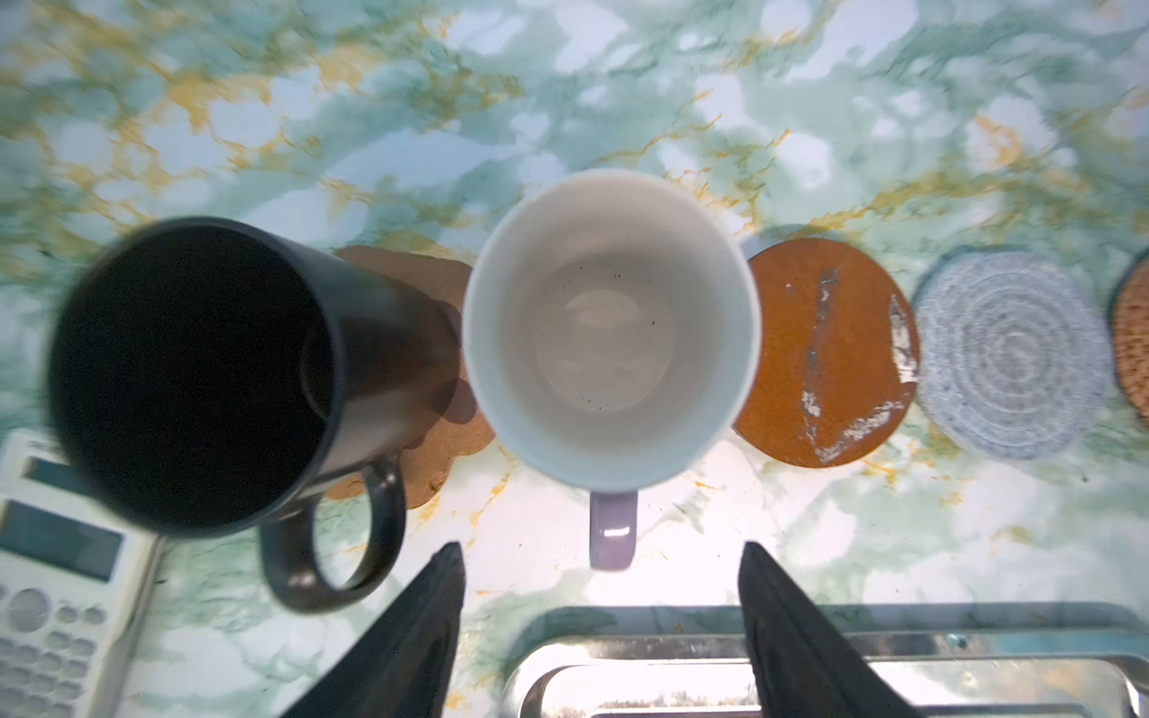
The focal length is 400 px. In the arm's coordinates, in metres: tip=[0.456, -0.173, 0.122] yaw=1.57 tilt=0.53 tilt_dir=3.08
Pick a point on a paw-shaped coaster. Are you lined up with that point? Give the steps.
Paw-shaped coaster: pixel (404, 267)
Going straight down, the gripper lands at: (592, 510)
Gap right in the picture ≈ -0.094 m
Gap up in the picture ≈ 0.091 m
Picture right, in the arm's axes = (cos(yaw), sin(yaw)) = (cos(1.57), sin(1.57)) = (0.001, 1.000)
Picture up, in the arm's axes = (-sin(yaw), cos(yaw)) = (-1.000, 0.001)
Move = gap right × picture right + gap up × picture up = -0.094 × (0.001, 1.000) + 0.091 × (-1.000, 0.001) = (-0.091, -0.094) m
Goal = tip + move = (0.456, -0.173) + (-0.091, -0.094) = (0.365, -0.267) m
Length of the move = √((-0.091)² + (-0.094)²) = 0.131 m
Lined up (within 0.02 m)? 0.131 ≥ 0.02, so no
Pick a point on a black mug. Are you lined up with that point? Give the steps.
Black mug: pixel (186, 373)
Going straight down, the gripper lands at: (592, 510)
Gap right in the picture ≈ -0.137 m
Gap up in the picture ≈ 0.042 m
Picture right, in the arm's axes = (cos(yaw), sin(yaw)) = (cos(1.57), sin(1.57)) = (0.001, 1.000)
Picture up, in the arm's axes = (-sin(yaw), cos(yaw)) = (-1.000, 0.001)
Move = gap right × picture right + gap up × picture up = -0.137 × (0.001, 1.000) + 0.042 × (-1.000, 0.001) = (-0.042, -0.137) m
Goal = tip + move = (0.456, -0.173) + (-0.042, -0.137) = (0.414, -0.310) m
Length of the move = √((-0.042)² + (-0.137)²) = 0.143 m
Lined up (within 0.02 m)? 0.143 ≥ 0.02, so no
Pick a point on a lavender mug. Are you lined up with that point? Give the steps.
Lavender mug: pixel (612, 323)
Going straight down, the gripper lands at: (592, 510)
Gap right in the picture ≈ 0.013 m
Gap up in the picture ≈ 0.062 m
Picture right, in the arm's axes = (cos(yaw), sin(yaw)) = (cos(1.57), sin(1.57)) = (0.001, 1.000)
Picture up, in the arm's axes = (-sin(yaw), cos(yaw)) = (-1.000, 0.001)
Move = gap right × picture right + gap up × picture up = 0.013 × (0.001, 1.000) + 0.062 × (-1.000, 0.001) = (-0.062, 0.013) m
Goal = tip + move = (0.456, -0.173) + (-0.062, 0.013) = (0.394, -0.160) m
Length of the move = √((-0.062)² + 0.013²) = 0.063 m
Lined up (within 0.02 m)? 0.063 ≥ 0.02, so no
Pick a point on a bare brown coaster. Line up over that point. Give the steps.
Bare brown coaster: pixel (826, 355)
Going straight down, the gripper lands at: (592, 510)
Gap right in the picture ≈ 0.121 m
Gap up in the picture ≈ 0.046 m
Picture right, in the arm's axes = (cos(yaw), sin(yaw)) = (cos(1.57), sin(1.57)) = (0.001, 1.000)
Picture up, in the arm's axes = (-sin(yaw), cos(yaw)) = (-1.000, 0.001)
Move = gap right × picture right + gap up × picture up = 0.121 × (0.001, 1.000) + 0.046 × (-1.000, 0.001) = (-0.046, 0.121) m
Goal = tip + move = (0.456, -0.173) + (-0.046, 0.121) = (0.410, -0.052) m
Length of the move = √((-0.046)² + 0.121²) = 0.129 m
Lined up before the move (within 0.02 m)? 0.129 ≥ 0.02, so no
